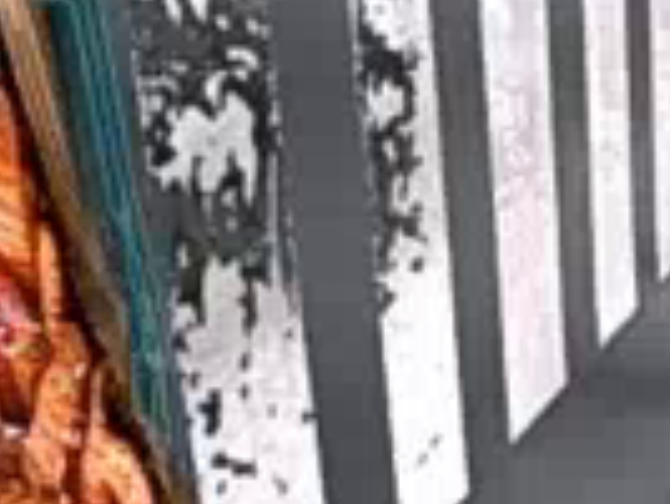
point-to-point distance pixel <586, 47>–pixel <400, 501> (metres)	1.92
point-to-point distance pixel <345, 259>–pixel <536, 118> (metres)	1.28
point-to-point distance pixel <516, 249>–pixel <551, 355> (metres)	0.51
pixel <536, 118> distance to camera (metres)	3.37
depth at pixel <345, 259> (metres)	2.31
